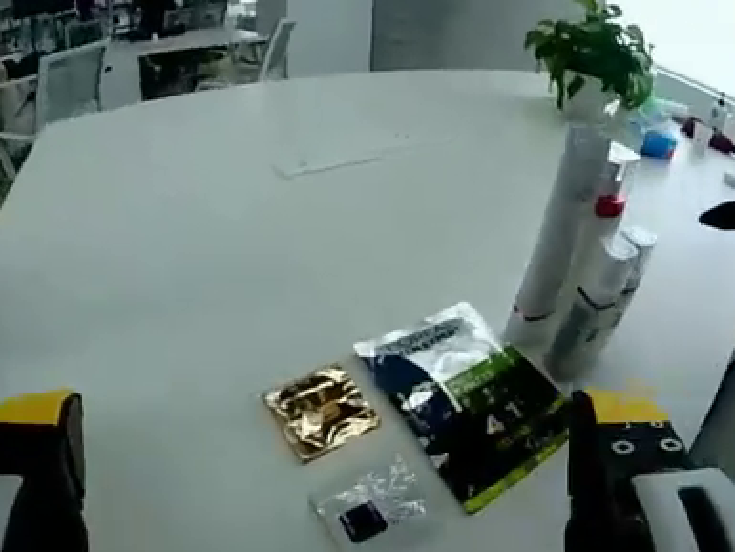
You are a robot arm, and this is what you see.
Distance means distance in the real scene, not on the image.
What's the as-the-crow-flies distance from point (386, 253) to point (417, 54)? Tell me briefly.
About 137.7in, straight-line.
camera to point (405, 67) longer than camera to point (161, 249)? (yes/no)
yes
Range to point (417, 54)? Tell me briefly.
Maybe 128.9in.
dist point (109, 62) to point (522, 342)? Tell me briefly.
approx 95.7in
